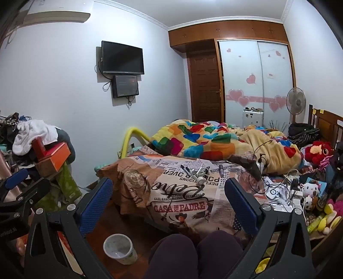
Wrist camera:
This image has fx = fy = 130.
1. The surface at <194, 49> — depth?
Roughly 102.1 in.
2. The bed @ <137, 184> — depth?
Roughly 27.2 in.
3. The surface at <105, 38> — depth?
Roughly 44.8 in.
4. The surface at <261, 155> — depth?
Roughly 25.6 in.
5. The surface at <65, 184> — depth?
Roughly 25.8 in.
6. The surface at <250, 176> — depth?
Roughly 26.1 in.
